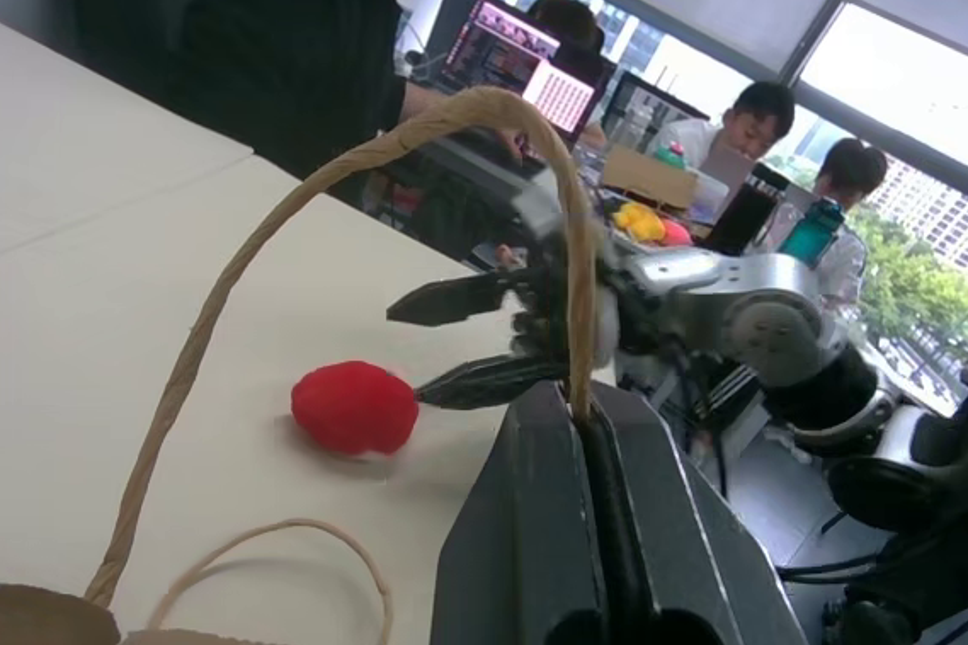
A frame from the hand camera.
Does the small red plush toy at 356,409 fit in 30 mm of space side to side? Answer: Nope.
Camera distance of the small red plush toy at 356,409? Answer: 0.356 m.
